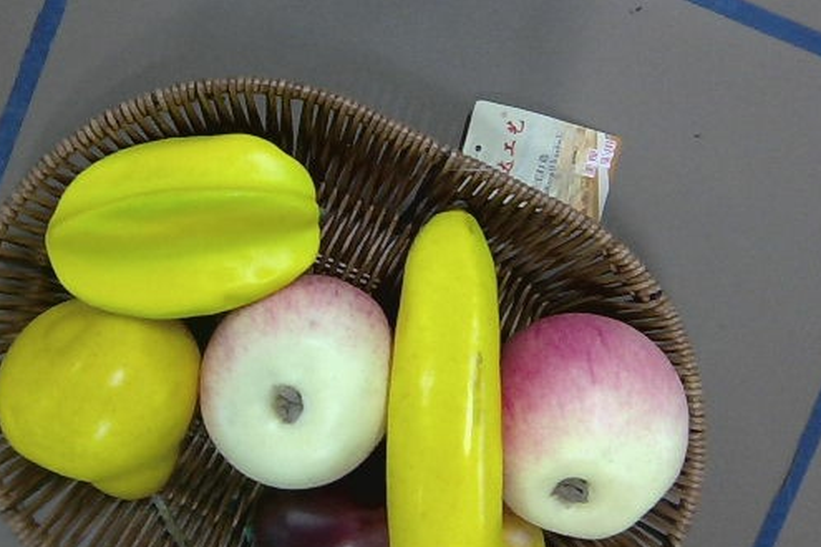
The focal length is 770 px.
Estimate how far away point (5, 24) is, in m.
0.337
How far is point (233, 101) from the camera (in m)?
0.303
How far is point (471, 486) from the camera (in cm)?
25.7
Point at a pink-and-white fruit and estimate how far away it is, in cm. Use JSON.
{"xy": [591, 392], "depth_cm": 27.3}
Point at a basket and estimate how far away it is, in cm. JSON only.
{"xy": [383, 176], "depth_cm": 32.4}
